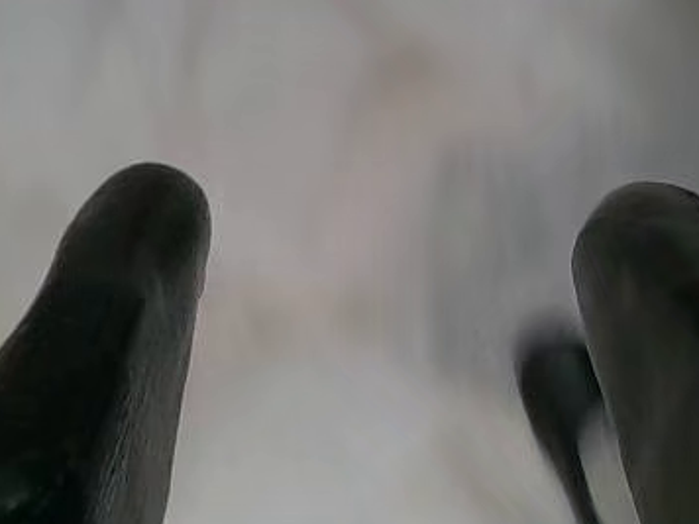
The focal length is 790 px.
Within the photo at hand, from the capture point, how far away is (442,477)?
62.7 centimetres

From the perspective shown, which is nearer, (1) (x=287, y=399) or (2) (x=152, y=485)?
(2) (x=152, y=485)

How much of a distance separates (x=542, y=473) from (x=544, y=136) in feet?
0.855

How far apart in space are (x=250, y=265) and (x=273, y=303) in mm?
36

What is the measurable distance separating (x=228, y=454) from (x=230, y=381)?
0.058 meters

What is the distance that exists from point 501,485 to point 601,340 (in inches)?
21.76

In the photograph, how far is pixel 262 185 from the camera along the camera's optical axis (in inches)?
25.41

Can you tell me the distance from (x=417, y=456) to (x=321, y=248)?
7.07 inches

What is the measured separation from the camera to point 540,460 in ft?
2.030

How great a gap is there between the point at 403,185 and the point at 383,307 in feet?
0.322

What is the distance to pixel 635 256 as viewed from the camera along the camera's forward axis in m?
0.089

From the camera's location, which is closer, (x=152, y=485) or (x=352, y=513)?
(x=152, y=485)

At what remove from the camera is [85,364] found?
0.211 feet

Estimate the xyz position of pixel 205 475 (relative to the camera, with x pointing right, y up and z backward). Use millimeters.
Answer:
(-117, -173, -652)

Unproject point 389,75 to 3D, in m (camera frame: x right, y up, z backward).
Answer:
(0.032, 0.152, -0.634)

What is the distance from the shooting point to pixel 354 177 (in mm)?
637

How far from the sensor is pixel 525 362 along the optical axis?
0.622m

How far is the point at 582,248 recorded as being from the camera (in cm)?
10.5

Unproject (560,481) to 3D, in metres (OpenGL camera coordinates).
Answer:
(0.161, -0.167, -0.618)

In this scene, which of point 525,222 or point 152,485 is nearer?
point 152,485

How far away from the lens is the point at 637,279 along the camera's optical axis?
3.47 inches
